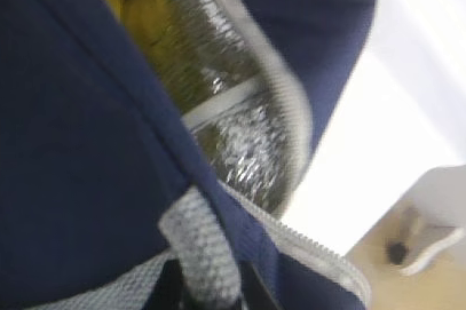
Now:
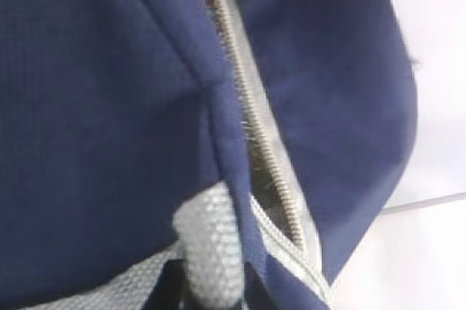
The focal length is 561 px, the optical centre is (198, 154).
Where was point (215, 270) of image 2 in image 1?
moved
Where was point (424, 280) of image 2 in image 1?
out of view
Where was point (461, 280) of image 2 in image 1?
out of view
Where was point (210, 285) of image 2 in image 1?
moved
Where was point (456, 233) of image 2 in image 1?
out of view
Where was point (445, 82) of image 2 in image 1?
out of view
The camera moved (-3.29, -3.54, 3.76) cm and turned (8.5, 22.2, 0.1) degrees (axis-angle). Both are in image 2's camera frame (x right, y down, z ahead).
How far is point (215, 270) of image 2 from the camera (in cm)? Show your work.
Match in image 1: it moved, so can't triangulate
Depth ≈ 9.6 cm
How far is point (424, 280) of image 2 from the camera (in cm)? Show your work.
Match in image 1: out of view, so can't triangulate
Depth ≈ 89.9 cm
